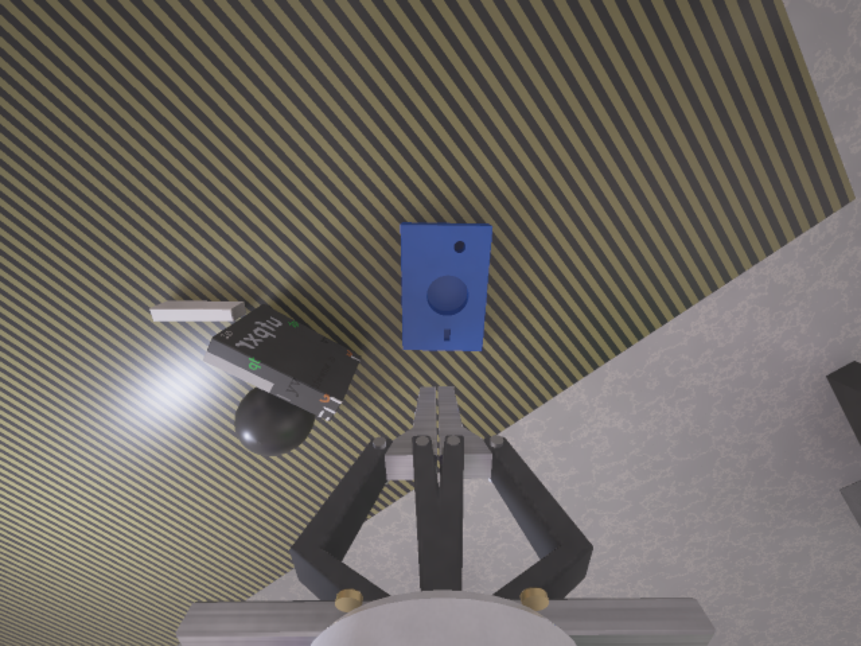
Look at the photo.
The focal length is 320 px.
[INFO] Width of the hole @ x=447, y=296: 35mm
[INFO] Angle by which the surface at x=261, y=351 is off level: 90°
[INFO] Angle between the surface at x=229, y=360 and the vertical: 90°
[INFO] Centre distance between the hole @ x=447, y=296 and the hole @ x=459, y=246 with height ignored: 41mm
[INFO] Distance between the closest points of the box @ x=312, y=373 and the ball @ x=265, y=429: 23mm
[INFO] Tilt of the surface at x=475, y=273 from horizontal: 0°
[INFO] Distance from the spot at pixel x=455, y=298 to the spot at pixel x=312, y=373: 131mm
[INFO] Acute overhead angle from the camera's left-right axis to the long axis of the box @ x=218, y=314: 0°
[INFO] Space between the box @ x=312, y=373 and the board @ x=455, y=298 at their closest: 44mm
